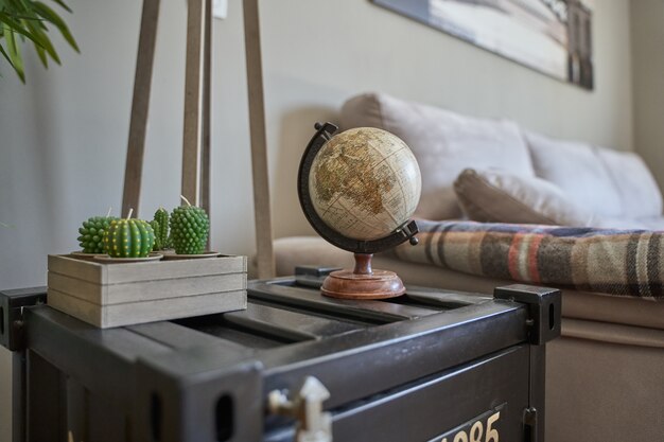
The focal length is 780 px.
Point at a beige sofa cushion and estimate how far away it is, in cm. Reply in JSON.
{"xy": [442, 144], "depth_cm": 177.8}
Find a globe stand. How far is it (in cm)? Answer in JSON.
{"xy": [361, 248], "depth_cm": 103.6}
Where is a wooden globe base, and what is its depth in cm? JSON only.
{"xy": [363, 282], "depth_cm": 102.0}
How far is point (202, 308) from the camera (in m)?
0.899
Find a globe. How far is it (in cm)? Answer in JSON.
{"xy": [365, 183], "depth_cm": 96.5}
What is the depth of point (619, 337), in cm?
113.3
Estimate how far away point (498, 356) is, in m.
0.932
